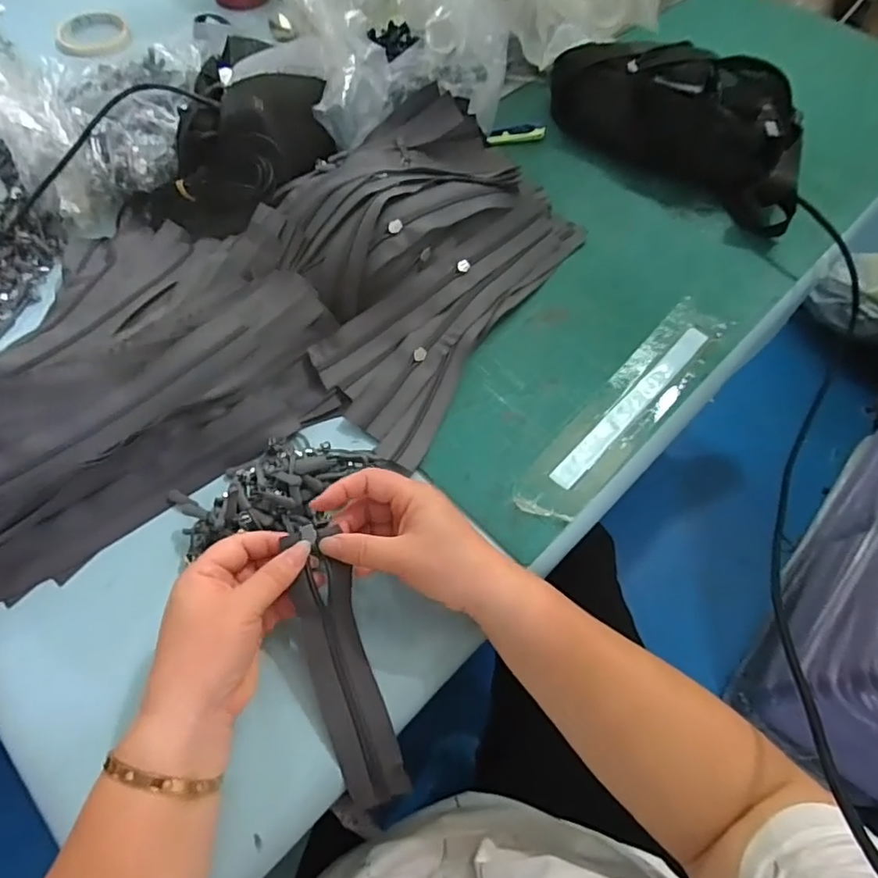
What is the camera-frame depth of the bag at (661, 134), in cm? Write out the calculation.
Edges: (555, 60), (797, 187)
Actual span parallel to the image plane: about 30.3 cm
Apparent span = sqrt((797 - 555)^2 + (187 - 60)^2) = 273 px
Focal length: about 550 px
Distance from the camera = focal length * actual span / apparent span = 550 * 30.3 / 273 = 61.0 cm
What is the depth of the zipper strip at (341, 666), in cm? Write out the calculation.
Edges: (312, 556), (382, 805)
Actual span parallel to the image plane: about 17.3 cm
Apparent span = sqrt((382 - 312)^2 + (805 - 556)^2) = 259 px
Distance from the camera = focal length * actual span / apparent span = 550 * 17.3 / 259 = 36.7 cm
